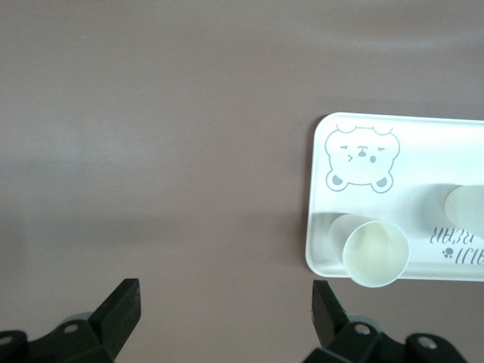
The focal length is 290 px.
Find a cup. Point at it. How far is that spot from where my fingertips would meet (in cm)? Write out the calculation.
Where the fingertips would meet: at (226, 295), depth ~ 16.4 cm
Cup: at (464, 202), depth ~ 36.8 cm
Ahead = object depth - fingertip depth = 36.8 - 16.4 = 20.4 cm
Right of the fingertips ~ 29.0 cm
Down from the fingertips ~ -4.0 cm
Distance = sqrt(ahead**2 + right**2 + down**2) = sqrt(20.4**2 + 29.0**2 + (-4.0)**2) = 35.7 cm
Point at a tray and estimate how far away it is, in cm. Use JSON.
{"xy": [387, 168], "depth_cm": 39.7}
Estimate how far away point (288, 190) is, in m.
0.398
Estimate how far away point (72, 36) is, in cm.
36.8
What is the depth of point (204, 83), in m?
0.379
